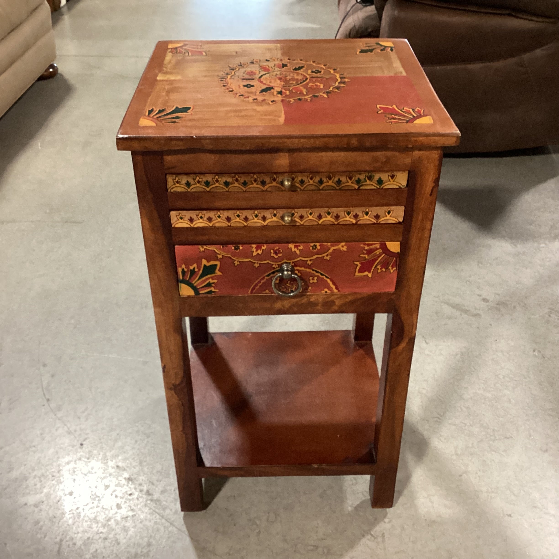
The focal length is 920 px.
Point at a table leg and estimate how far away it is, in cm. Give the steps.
Pixel: (403, 322)
Edges: (378, 507), (428, 152)
Span in pixels = √((428 − 378)² + (507 − 152)²) = 359 px
Real span ≈ 49.6 cm
Distance from the camera = focal length × real span / span in pixels = 920 × 49.6 / 359 = 127.1 cm
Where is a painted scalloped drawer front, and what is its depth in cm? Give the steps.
Pixel: (286, 181)
Edges: (167, 183), (407, 179)
Span in pixels = √((407 − 167)² + (183 − 179)²) = 240 px
Real span ≈ 30.1 cm
Distance from the camera = focal length × real span / span in pixels = 920 × 30.1 / 240 = 115.4 cm
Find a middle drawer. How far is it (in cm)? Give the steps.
Pixel: (288, 217)
Edges: (172, 219), (402, 214)
Span in pixels = √((402 − 172)² + (219 − 214)²) = 230 px
Real span ≈ 29.4 cm
Distance from the camera = focal length × real span / span in pixels = 920 × 29.4 / 230 = 117.6 cm
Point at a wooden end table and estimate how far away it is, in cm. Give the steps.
Pixel: (284, 243)
Edges: (284, 42), (284, 475)
Span in pixels = 475 − 42 = 433 px
Real span ≈ 57.7 cm
Distance from the camera = focal length × real span / span in pixels = 920 × 57.7 / 433 = 122.6 cm
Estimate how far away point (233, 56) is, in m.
1.345
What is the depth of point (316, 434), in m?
1.503
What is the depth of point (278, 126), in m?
1.134
